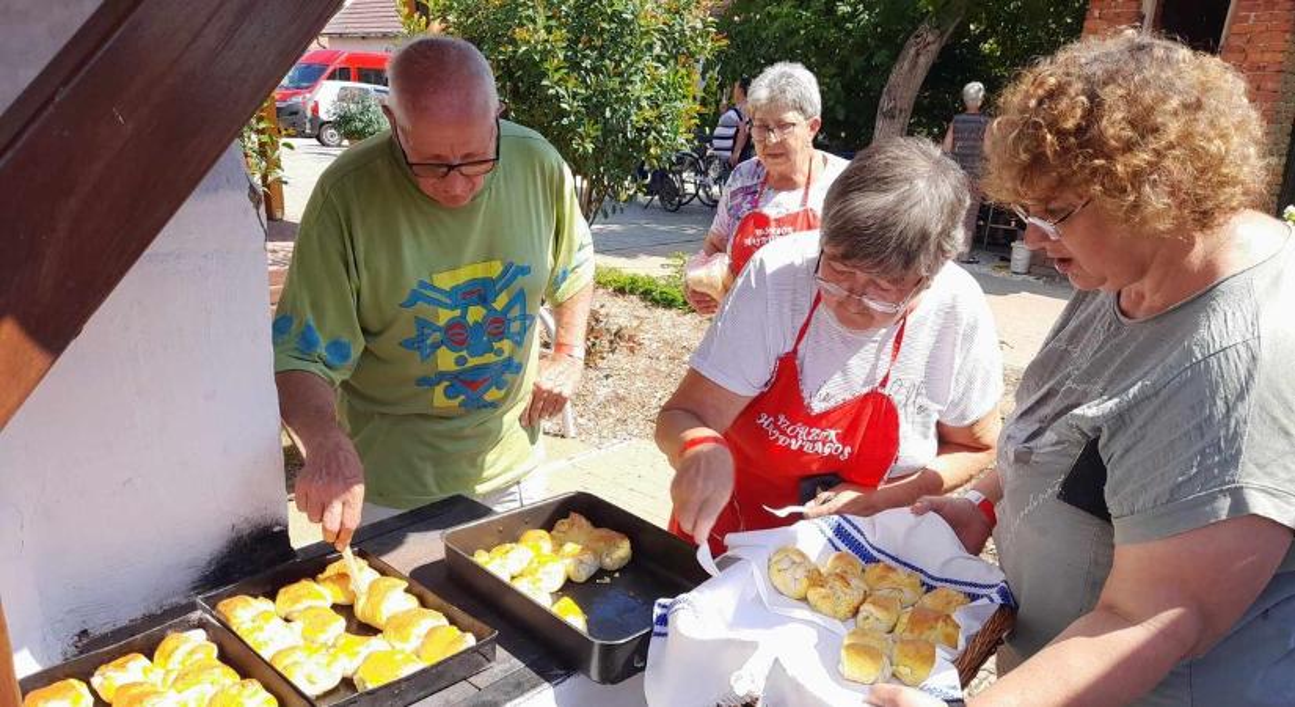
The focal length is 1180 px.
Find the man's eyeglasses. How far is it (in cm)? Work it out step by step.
Position in the image: (449, 165)
Edges: (401, 156), (498, 162)
Apparent size = sqrt((498 - 401)^2 + (162 - 156)^2) = 97 px
Real size: about 13.8 cm
Distance = focal length * real size / apparent size = 1180 * 13.8 / 97 = 167.9 cm
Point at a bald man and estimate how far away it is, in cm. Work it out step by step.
Position in the image: (429, 300)
Edges: (391, 512), (476, 51)
Apparent size = sqrt((476 - 391)^2 + (512 - 51)^2) = 469 px
Real size: about 69.2 cm
Distance = focal length * real size / apparent size = 1180 * 69.2 / 469 = 174.1 cm
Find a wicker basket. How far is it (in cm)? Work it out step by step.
Position in the image: (984, 644)
Edges: (958, 679), (1010, 608)
Apparent size = sqrt((1010 - 958)^2 + (679 - 608)^2) = 88 px
Real size: about 9.9 cm
Distance = focal length * real size / apparent size = 1180 * 9.9 / 88 = 132.8 cm
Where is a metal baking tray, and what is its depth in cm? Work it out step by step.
Position in the image: (595, 596)
Edges: (445, 542), (689, 589)
Apparent size = sqrt((689 - 445)^2 + (589 - 542)^2) = 248 px
Real size: about 30.7 cm
Distance = focal length * real size / apparent size = 1180 * 30.7 / 248 = 146.1 cm
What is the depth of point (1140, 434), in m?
1.176
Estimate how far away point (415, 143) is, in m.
1.651
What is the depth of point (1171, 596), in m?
1.137
